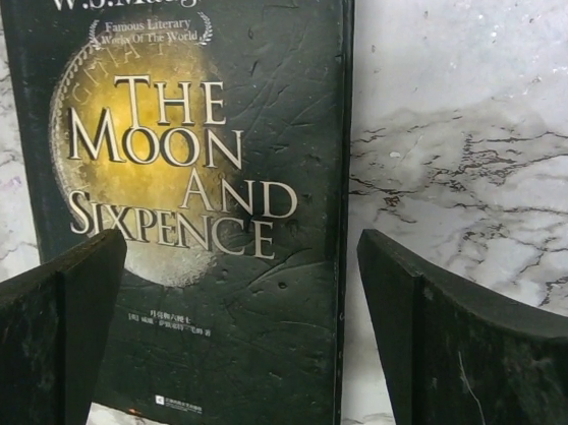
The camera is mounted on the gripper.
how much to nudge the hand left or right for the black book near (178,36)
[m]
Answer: Roughly 0.022 meters to the left.
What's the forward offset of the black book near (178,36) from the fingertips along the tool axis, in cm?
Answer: 6.5 centimeters more.
